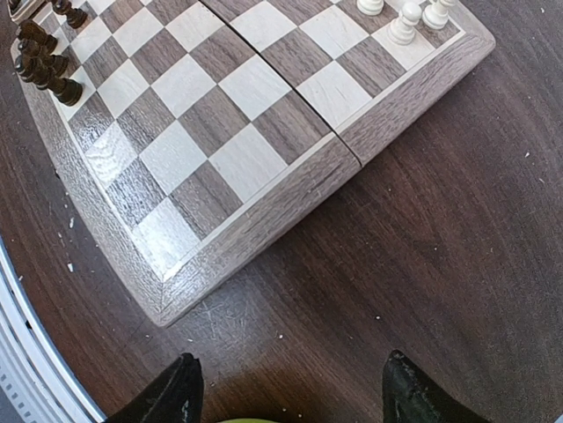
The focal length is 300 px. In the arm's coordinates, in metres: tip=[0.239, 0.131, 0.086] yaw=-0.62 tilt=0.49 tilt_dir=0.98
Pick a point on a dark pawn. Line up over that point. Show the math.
Dark pawn: at (49, 40)
Going straight down, the gripper lands at: (292, 311)
Offset right in the picture ≈ -0.179 m
Offset up in the picture ≈ 0.190 m
Picture right, in the arm's axes = (cos(yaw), sin(yaw)) = (cos(-0.62), sin(-0.62)) = (0.814, -0.581)
Picture up, in the arm's axes = (-sin(yaw), cos(yaw)) = (0.581, 0.814)
Move = offset right * picture right + offset up * picture up = -0.179 * (0.814, -0.581) + 0.190 * (0.581, 0.814) = (-0.035, 0.259) m
New position = tip + move = (0.239, 0.131) + (-0.035, 0.259) = (0.204, 0.390) m
Distance to move = sqrt((-0.035)^2 + 0.259^2) = 0.261 m
Lined up to begin with (within 0.02 m)? 0.261 >= 0.02, so no
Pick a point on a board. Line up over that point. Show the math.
Board: at (223, 115)
Going straight down, the gripper lands at: (292, 311)
Offset right in the picture ≈ -0.033 m
Offset up in the picture ≈ 0.109 m
Picture right, in the arm's axes = (cos(yaw), sin(yaw)) = (cos(-0.62), sin(-0.62)) = (0.814, -0.581)
Picture up, in the arm's axes = (-sin(yaw), cos(yaw)) = (0.581, 0.814)
Move = offset right * picture right + offset up * picture up = -0.033 * (0.814, -0.581) + 0.109 * (0.581, 0.814) = (0.036, 0.108) m
New position = tip + move = (0.239, 0.131) + (0.036, 0.108) = (0.275, 0.239) m
Distance to move = sqrt(0.036^2 + 0.108^2) = 0.114 m
Lined up to begin with (within 0.02 m)? 0.114 >= 0.02, so no
